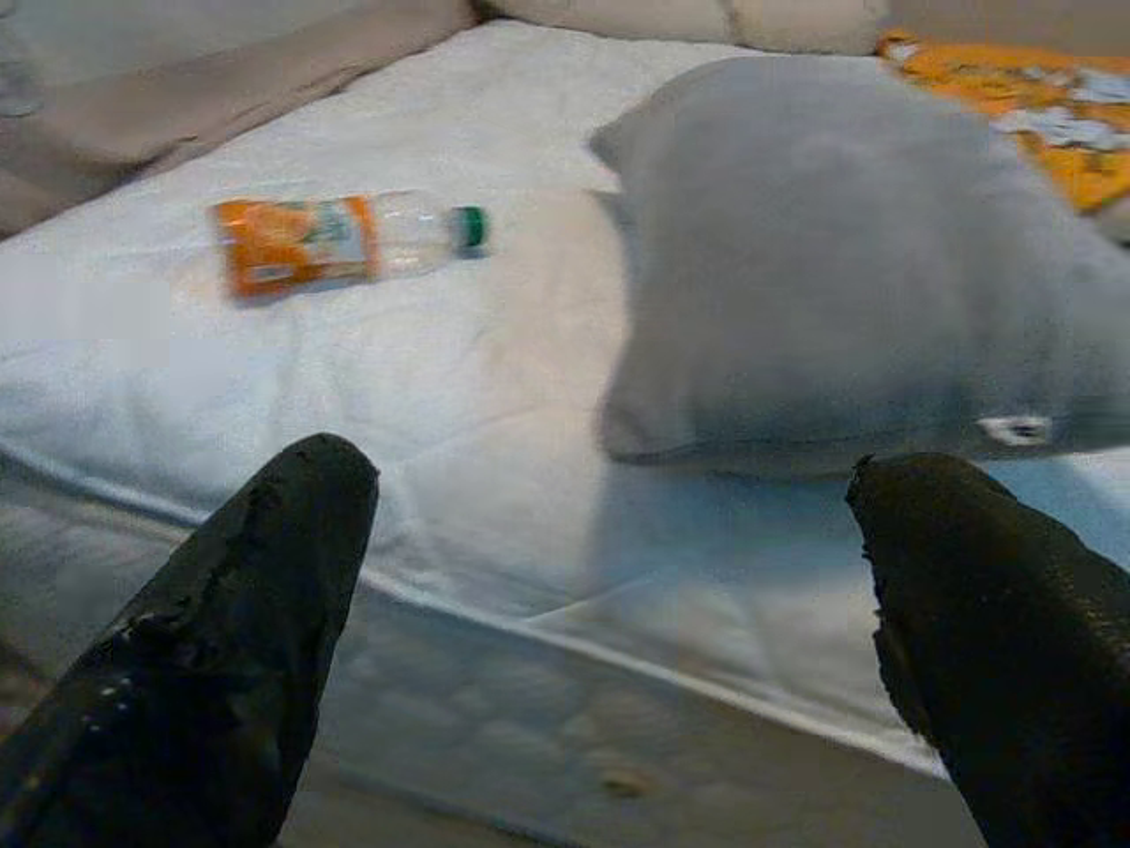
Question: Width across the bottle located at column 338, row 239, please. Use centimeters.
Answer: It's about 6 cm across.

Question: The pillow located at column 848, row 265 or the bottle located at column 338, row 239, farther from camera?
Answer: The bottle is more distant.

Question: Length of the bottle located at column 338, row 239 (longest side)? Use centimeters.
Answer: Somewhere around 18 cm.

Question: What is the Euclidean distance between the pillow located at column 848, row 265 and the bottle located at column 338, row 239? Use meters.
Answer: They're about 0.32 m apart.

